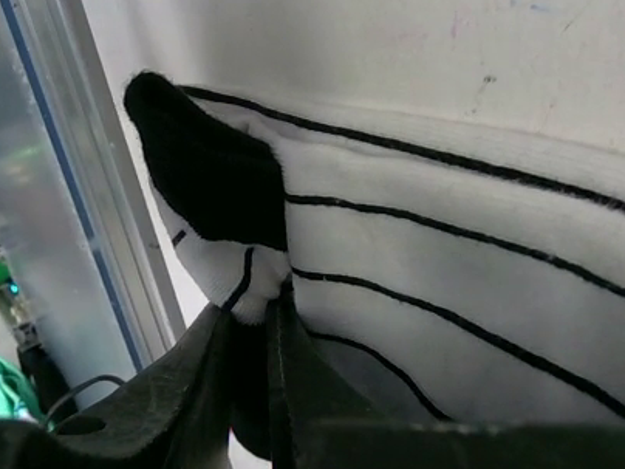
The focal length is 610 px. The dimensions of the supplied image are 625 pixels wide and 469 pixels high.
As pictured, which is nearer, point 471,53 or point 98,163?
point 471,53

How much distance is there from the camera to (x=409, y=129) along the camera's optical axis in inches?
3.86

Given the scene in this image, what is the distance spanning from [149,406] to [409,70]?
6.3 cm

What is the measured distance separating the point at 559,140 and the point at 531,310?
25mm

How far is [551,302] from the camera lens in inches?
3.43

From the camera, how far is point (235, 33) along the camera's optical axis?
0.13 metres

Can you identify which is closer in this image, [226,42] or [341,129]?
[341,129]

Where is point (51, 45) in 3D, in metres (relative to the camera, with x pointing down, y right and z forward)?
(-0.073, -0.101, 0.230)

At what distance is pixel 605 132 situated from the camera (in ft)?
0.25

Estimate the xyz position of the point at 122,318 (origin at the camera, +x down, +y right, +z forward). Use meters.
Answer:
(0.043, -0.097, 0.305)

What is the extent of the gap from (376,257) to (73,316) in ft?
1.25

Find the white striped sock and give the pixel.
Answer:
[509,254]

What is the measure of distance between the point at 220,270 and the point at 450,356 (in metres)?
0.06

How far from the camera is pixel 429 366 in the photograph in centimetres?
11.2

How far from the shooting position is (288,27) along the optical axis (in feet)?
0.38

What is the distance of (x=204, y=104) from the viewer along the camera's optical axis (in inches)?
5.66

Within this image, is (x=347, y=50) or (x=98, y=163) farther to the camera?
(x=98, y=163)

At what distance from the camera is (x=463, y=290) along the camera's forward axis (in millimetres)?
99
